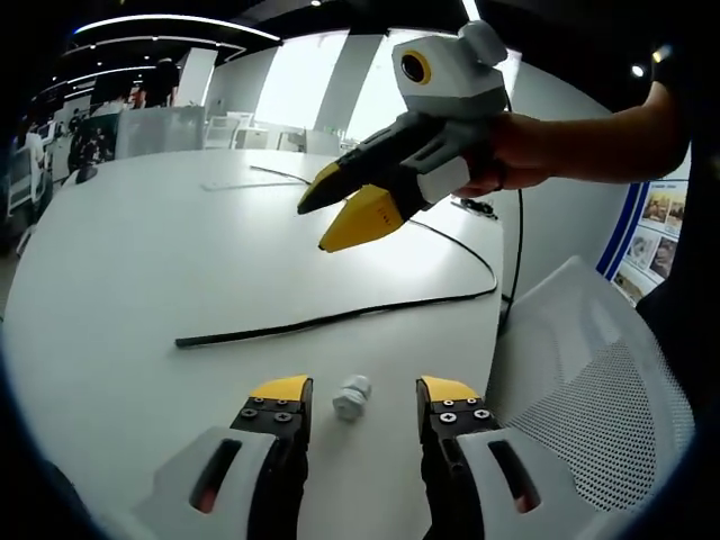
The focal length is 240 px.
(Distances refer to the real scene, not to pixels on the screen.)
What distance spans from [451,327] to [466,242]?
1.483 ft

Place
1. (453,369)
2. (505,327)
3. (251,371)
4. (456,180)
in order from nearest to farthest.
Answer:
(456,180), (251,371), (453,369), (505,327)

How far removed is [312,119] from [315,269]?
3.88m

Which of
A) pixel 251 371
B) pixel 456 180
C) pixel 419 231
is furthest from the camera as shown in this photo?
pixel 419 231

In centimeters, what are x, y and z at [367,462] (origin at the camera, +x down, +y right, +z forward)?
(12.4, 0.2, 12.0)

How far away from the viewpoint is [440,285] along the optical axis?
1.198 ft

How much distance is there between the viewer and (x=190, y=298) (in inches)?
7.11

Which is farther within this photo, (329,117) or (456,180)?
(329,117)

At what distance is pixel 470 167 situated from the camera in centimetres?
13.5

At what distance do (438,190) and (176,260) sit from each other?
27.4 centimetres

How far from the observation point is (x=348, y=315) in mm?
238

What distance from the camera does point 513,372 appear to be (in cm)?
24.4

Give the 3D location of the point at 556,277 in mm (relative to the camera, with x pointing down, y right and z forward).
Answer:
(7, 327, 308)

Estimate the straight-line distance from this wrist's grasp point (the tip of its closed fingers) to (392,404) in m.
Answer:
0.07

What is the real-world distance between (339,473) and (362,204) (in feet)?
0.55

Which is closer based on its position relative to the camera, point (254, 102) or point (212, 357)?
point (212, 357)

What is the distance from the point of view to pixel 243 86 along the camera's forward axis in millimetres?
3727

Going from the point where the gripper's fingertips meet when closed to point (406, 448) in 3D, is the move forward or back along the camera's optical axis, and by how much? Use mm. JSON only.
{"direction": "forward", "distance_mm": 20}

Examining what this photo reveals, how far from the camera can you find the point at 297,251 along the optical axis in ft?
1.03

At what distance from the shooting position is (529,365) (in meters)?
0.24

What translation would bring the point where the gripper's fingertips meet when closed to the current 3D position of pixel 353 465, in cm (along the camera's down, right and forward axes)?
(6.5, -1.0, 0.0)

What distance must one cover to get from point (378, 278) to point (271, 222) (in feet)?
0.65

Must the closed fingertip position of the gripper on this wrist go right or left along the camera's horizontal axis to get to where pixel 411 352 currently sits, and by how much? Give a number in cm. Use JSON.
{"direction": "right", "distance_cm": 4.3}

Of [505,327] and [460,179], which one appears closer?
[460,179]

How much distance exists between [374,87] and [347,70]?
2.020 feet

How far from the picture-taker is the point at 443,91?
115mm

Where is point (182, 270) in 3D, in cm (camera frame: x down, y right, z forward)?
(-0.3, -19.6, 20.3)
